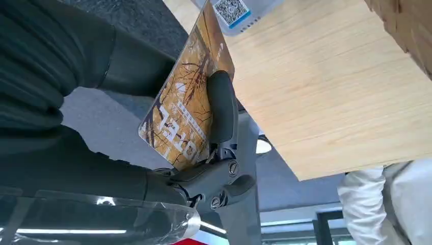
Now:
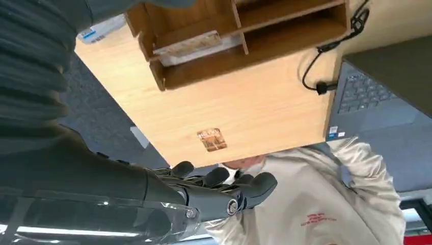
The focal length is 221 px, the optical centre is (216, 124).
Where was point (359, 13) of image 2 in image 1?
out of view
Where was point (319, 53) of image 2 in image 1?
out of view
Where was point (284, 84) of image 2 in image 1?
out of view
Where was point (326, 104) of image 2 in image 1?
out of view
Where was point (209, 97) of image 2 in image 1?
[389, 89]
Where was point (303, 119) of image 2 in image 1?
out of view
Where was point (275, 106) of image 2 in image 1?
out of view
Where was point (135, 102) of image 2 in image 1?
[271, 108]
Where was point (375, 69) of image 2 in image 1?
out of view
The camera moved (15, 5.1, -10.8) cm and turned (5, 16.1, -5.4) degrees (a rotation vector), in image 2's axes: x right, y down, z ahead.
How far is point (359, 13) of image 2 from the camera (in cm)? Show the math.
In image 1: out of view, so can't triangulate
Depth by eye ≈ 31.0 cm
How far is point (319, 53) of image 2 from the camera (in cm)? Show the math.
In image 1: out of view, so can't triangulate
Depth by eye ≈ 36.6 cm
